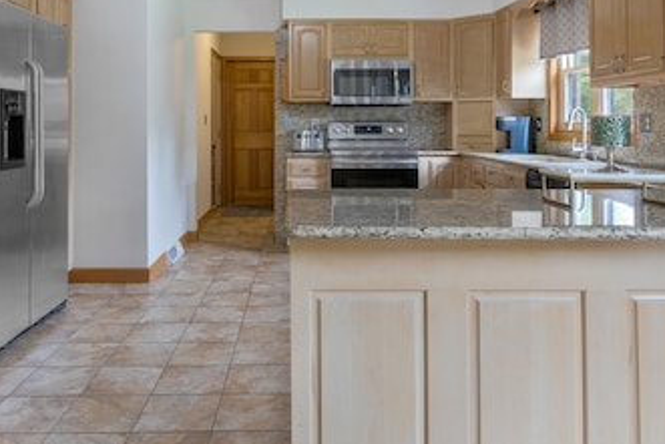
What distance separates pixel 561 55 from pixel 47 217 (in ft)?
11.5

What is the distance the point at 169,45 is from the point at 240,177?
3.53m

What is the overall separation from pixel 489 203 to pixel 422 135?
4.02 m

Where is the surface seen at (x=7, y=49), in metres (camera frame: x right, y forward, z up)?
(-1.55, 2.70, 0.82)

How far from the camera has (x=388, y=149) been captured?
542 cm

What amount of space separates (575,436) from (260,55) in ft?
23.8

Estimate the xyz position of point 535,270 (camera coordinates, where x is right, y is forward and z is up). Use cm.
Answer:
(49, 160, -11)

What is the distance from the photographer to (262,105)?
26.9 ft

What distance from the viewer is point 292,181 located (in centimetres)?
540

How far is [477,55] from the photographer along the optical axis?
5351 mm

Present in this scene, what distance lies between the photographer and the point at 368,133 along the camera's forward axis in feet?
18.3

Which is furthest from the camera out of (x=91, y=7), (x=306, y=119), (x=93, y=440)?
(x=306, y=119)

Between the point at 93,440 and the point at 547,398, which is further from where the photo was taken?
the point at 93,440

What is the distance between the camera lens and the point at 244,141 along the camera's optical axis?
828 cm

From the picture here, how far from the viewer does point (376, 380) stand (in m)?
1.61

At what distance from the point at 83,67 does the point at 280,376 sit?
105 inches

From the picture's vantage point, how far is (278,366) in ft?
9.68

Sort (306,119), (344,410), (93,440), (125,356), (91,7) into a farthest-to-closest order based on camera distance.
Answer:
(306,119) > (91,7) > (125,356) > (93,440) > (344,410)

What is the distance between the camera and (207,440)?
2276 millimetres

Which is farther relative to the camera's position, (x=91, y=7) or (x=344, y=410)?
(x=91, y=7)

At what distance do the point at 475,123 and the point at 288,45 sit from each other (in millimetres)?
1788

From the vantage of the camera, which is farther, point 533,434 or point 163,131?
point 163,131

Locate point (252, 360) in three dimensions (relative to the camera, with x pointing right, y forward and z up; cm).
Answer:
(-40, 301, -65)
